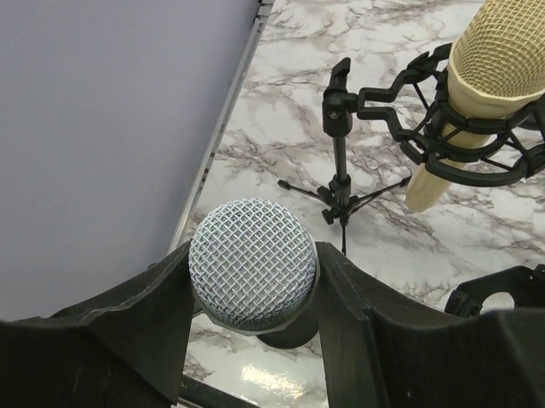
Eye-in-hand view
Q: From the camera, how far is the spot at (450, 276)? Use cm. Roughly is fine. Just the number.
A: 44
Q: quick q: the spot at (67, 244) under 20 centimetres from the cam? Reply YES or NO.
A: NO
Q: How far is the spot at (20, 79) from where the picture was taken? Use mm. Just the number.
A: 298
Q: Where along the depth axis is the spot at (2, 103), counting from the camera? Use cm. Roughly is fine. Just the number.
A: 29
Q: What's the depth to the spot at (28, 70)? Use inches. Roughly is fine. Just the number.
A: 12
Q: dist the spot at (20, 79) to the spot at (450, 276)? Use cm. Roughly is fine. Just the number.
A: 53
